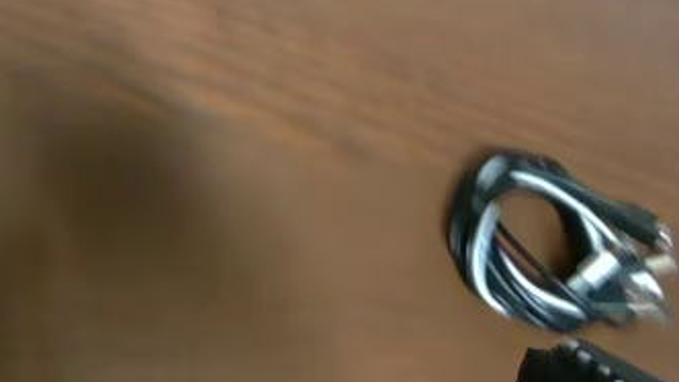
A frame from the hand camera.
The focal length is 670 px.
Operator: Camera-to-point x=389, y=272 range?
Robot: Somewhere near 32.2 centimeters.
Operator: Let me know the depth of point x=504, y=72.
Robot: Roughly 41.5 centimeters from the viewpoint.
Operator: Compare point x=426, y=68 with point x=46, y=378: which one is closer to the camera?
Robot: Point x=46, y=378 is nearer the lens.
